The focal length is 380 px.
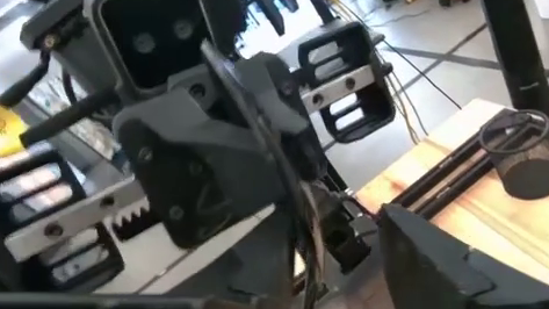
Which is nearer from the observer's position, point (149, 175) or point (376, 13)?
point (149, 175)

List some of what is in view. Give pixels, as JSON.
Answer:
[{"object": "black mesh cup", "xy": [529, 165]}]

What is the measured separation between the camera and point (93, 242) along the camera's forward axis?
0.16 metres

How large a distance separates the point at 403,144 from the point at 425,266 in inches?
91.72

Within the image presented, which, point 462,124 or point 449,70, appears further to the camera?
point 449,70

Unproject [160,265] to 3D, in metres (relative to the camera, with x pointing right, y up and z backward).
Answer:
(-0.877, -0.860, -3.024)

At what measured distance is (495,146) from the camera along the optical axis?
555mm

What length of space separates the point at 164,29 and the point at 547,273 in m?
0.50

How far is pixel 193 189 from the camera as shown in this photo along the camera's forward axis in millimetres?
147

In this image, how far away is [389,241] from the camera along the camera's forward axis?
97 millimetres

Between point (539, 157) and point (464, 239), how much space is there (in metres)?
0.16

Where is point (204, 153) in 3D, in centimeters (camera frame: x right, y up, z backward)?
(-2.4, 0.0, -13.7)

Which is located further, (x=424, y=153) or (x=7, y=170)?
(x=424, y=153)

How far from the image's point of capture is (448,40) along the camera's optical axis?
9.881ft

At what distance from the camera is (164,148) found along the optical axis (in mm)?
141

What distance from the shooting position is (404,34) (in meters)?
3.68

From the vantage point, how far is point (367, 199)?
2.423ft
